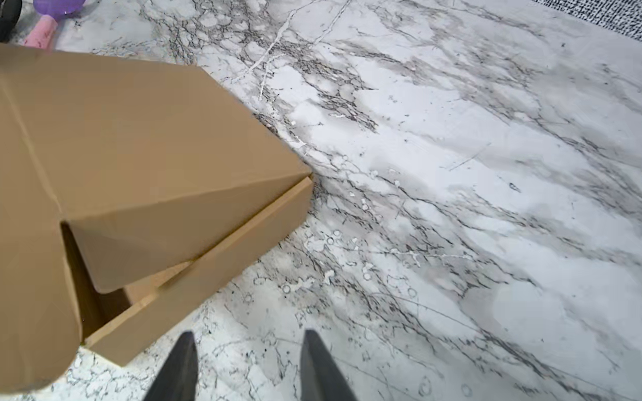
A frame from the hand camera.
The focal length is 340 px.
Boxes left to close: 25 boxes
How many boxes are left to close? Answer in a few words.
25 boxes
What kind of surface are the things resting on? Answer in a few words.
A white and gray marble-patterned surface
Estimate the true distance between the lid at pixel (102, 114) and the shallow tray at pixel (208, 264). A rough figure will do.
About 10 cm apart.
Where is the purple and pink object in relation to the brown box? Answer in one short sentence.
The purple and pink object is behind the brown box, near the top left corner.
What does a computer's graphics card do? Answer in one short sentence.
It produces the images that are shown on the screen.
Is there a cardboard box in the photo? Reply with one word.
Yes
